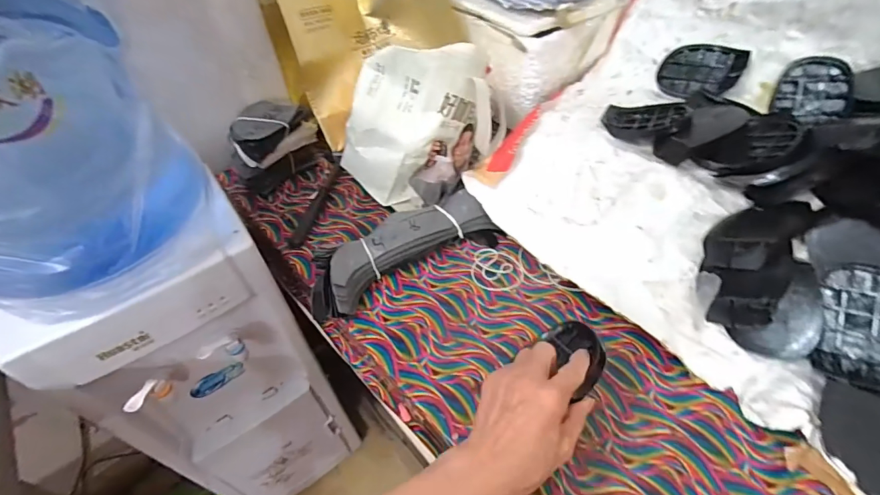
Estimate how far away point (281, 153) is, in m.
0.714
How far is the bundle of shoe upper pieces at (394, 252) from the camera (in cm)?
58.8
